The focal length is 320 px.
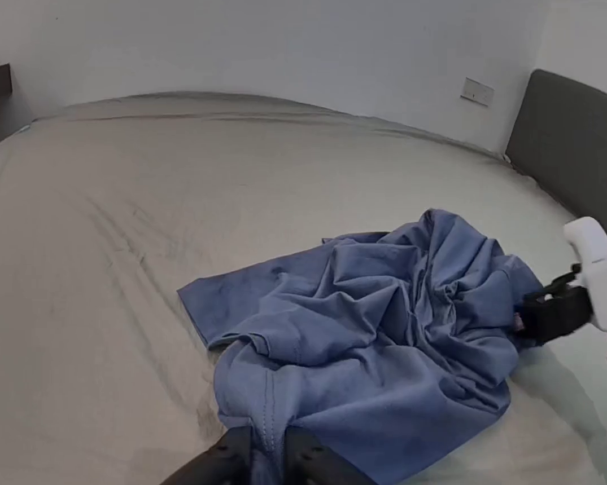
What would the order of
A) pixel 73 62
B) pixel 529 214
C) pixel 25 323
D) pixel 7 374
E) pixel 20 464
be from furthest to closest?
1. pixel 73 62
2. pixel 529 214
3. pixel 25 323
4. pixel 7 374
5. pixel 20 464

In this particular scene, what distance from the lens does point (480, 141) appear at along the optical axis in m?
1.402

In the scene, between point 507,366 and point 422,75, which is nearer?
point 507,366

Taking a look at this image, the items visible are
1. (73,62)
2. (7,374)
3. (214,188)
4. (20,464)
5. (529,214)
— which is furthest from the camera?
(73,62)

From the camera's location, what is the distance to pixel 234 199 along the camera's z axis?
0.471 metres

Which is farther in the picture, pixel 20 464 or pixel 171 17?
pixel 171 17

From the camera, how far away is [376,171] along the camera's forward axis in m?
0.691

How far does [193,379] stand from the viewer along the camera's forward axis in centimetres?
22.1

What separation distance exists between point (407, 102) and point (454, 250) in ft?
3.823

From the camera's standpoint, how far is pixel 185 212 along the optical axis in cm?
41.8

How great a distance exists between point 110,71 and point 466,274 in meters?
1.350

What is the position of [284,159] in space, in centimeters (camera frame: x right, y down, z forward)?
(-3.5, -16.9, 64.5)

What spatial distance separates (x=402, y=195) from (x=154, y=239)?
1.486 feet

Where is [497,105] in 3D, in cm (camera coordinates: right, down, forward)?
(93.0, -68.1, 129.9)

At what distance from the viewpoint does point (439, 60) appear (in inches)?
45.97

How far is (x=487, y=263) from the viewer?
307 millimetres

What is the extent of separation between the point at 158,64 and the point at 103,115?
1.134ft

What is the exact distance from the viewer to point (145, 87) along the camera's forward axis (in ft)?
3.543

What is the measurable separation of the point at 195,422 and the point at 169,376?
0.147 feet

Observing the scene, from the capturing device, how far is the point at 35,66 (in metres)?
0.889

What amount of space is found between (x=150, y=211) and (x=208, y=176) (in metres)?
0.143

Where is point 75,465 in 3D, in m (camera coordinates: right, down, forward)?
(-0.152, 0.145, 0.140)

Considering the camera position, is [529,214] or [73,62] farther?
[73,62]
